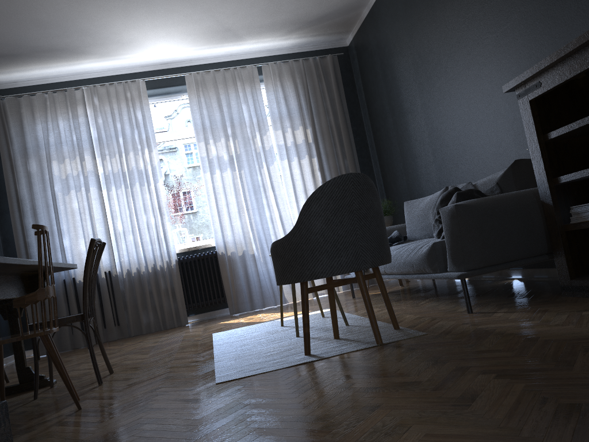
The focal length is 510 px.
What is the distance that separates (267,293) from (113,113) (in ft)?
8.55

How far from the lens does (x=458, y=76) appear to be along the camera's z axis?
405 centimetres

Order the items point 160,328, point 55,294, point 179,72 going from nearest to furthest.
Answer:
1. point 55,294
2. point 160,328
3. point 179,72

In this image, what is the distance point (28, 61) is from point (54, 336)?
2861mm

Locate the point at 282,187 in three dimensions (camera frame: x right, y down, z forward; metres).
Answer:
(-0.14, -0.47, 5.86)

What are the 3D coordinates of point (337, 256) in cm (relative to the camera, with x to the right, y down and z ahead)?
(20, 13, 236)

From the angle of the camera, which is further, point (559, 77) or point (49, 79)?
point (49, 79)

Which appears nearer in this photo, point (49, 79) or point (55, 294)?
point (55, 294)

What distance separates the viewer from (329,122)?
604cm

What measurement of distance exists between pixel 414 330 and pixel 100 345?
1867mm

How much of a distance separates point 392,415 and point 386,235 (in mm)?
1295

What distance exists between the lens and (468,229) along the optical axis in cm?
269

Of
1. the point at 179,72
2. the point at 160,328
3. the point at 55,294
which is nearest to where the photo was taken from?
the point at 55,294

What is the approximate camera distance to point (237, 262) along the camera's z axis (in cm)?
570

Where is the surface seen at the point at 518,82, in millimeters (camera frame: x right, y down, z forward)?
(1161, -759, 2644)

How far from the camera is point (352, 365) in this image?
6.79ft

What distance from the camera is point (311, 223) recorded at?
237 cm

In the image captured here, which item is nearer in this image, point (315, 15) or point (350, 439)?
point (350, 439)

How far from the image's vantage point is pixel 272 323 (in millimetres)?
4056

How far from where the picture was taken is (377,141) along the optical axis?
6.00 meters

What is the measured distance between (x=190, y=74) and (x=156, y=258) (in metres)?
2.13

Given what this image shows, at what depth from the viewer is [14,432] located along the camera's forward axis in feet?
6.80

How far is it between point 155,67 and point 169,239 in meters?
2.03
